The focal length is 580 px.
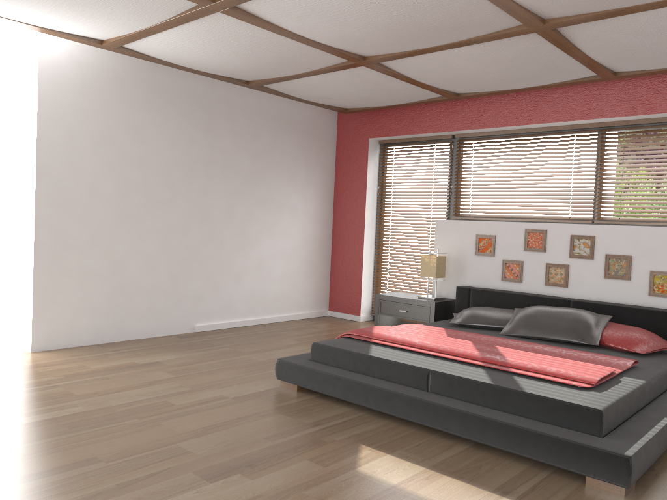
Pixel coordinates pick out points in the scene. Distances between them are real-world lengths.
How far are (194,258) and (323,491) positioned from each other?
353cm

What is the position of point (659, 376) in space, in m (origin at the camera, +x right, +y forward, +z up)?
(1.90, 3.37, -0.74)

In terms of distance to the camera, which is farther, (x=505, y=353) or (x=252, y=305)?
(x=252, y=305)

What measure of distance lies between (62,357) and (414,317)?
3051 millimetres

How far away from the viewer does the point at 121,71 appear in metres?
4.87

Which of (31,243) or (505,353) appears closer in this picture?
(505,353)

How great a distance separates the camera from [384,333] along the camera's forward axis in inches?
156

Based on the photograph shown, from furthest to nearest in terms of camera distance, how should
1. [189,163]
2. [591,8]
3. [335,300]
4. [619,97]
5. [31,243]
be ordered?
[335,300] → [189,163] → [619,97] → [31,243] → [591,8]

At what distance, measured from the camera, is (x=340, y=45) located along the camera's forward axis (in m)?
4.09

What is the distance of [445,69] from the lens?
448 centimetres

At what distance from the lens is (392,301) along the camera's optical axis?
5.68m

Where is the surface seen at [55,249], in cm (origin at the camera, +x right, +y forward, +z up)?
(-219, 456, 0)

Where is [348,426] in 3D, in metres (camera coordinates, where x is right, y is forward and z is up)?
(0.08, 3.15, -0.96)

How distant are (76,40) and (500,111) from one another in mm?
3706

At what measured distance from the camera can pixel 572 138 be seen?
5286mm

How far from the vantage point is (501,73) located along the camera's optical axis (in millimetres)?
4441

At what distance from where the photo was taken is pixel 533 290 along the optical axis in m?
5.19

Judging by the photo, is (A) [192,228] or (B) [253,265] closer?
(A) [192,228]

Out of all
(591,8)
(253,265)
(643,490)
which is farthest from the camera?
(253,265)

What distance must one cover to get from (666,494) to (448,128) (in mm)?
4106

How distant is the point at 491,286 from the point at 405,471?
316cm

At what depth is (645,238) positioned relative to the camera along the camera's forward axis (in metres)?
4.57

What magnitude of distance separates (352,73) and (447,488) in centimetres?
347
